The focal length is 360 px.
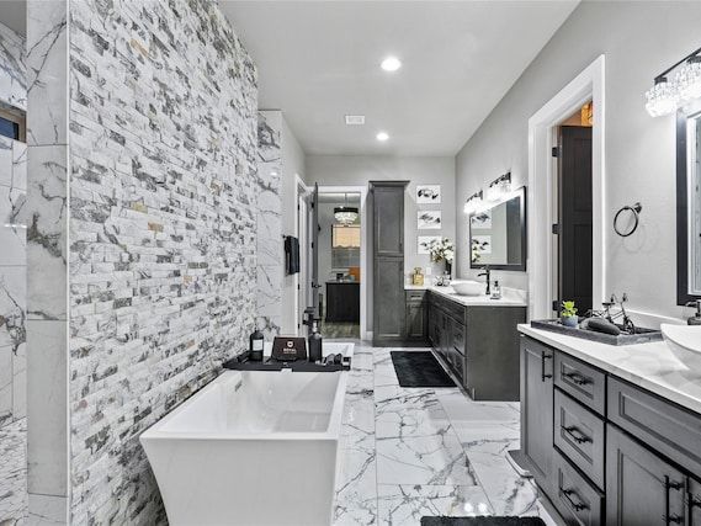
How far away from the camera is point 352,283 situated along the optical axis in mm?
7969

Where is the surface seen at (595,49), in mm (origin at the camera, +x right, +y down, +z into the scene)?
(1554, -1348, 2192)

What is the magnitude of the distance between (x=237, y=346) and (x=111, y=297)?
1352 millimetres

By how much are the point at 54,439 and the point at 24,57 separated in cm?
320

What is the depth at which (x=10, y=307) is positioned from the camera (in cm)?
263

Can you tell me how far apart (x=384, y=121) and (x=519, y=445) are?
145 inches

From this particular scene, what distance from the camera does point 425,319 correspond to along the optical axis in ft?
17.2

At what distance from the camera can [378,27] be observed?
8.59 feet

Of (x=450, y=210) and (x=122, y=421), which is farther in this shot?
(x=450, y=210)

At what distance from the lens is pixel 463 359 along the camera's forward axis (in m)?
3.35

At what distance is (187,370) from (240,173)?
1448 millimetres

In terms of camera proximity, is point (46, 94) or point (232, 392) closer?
point (46, 94)

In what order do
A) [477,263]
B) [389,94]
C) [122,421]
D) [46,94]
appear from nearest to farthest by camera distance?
[46,94] < [122,421] < [389,94] < [477,263]

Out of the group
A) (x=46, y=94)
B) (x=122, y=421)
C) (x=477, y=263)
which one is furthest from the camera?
(x=477, y=263)

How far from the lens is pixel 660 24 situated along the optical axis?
1.69m

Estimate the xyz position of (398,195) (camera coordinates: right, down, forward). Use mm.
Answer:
(735, -1022, 5357)

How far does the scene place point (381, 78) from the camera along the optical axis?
336 cm

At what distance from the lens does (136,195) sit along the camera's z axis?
4.96ft

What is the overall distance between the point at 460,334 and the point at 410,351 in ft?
5.38

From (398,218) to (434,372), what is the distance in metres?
2.33

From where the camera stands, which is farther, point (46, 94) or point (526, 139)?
point (526, 139)

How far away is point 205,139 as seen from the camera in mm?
2119

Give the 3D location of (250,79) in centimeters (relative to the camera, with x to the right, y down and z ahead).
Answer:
(-83, -154, 302)
